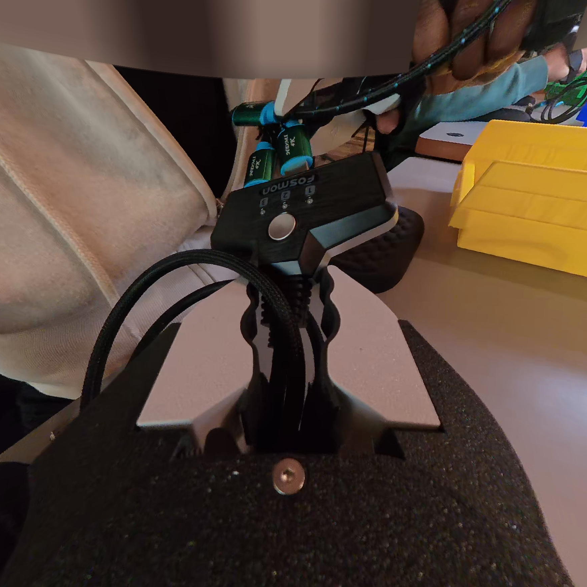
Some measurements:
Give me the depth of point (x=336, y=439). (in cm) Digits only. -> 16.4
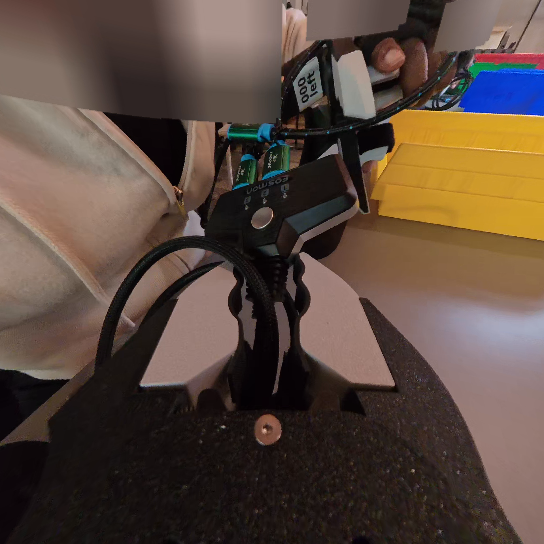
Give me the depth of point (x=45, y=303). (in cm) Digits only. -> 16.9
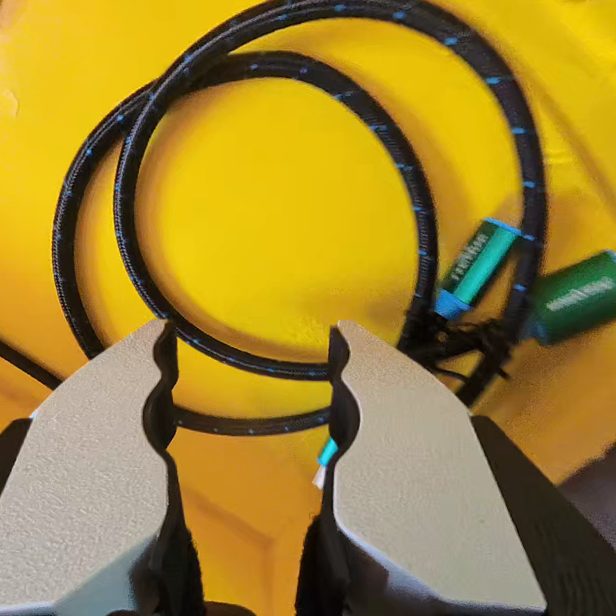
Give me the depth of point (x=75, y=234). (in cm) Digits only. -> 15.7
